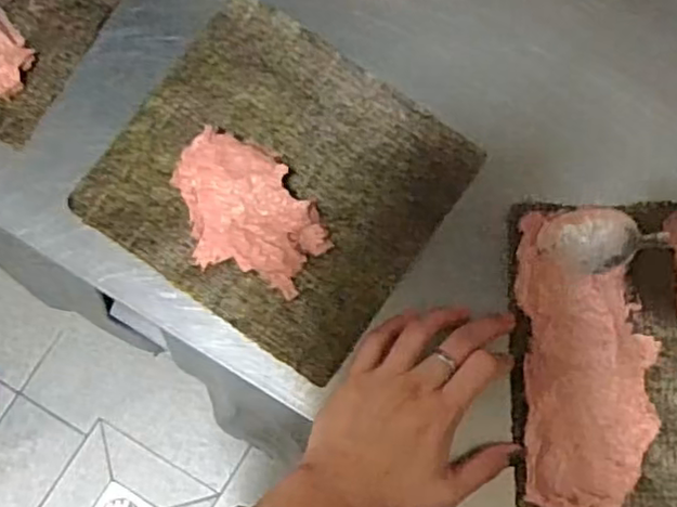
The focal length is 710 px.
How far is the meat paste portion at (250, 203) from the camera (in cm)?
43.8
